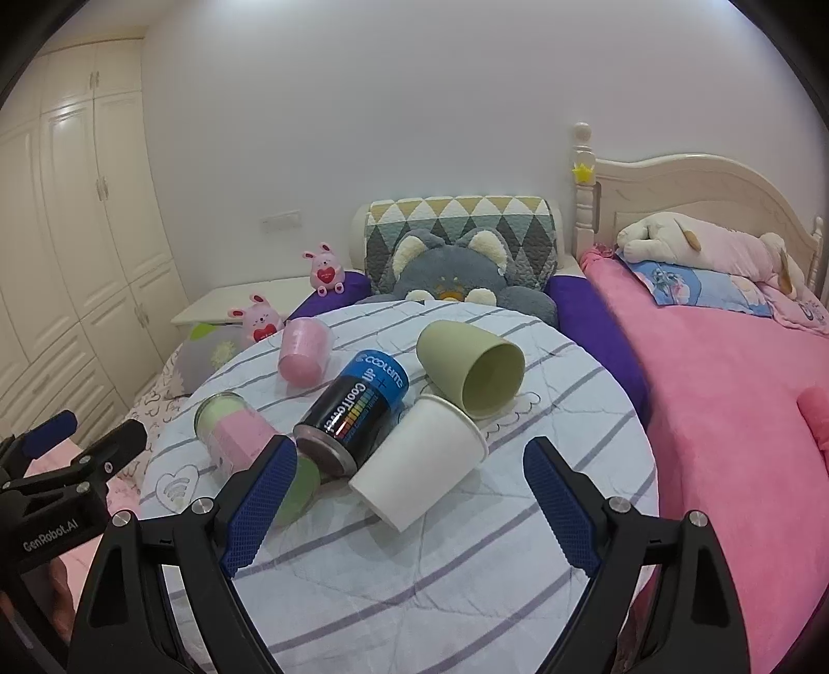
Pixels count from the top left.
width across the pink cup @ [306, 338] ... 0.057 metres
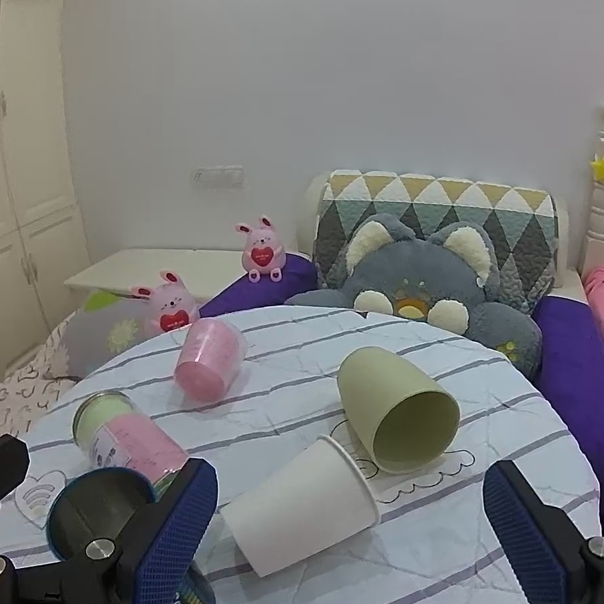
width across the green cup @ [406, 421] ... 0.069 metres
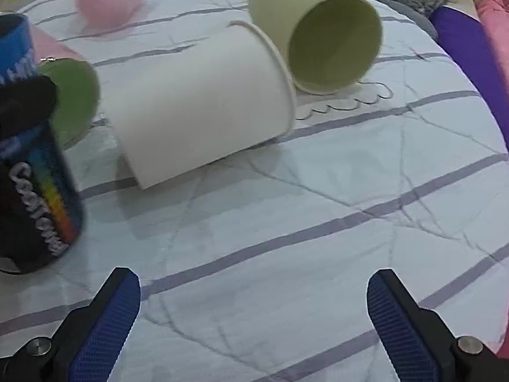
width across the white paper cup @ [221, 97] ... 0.057 metres
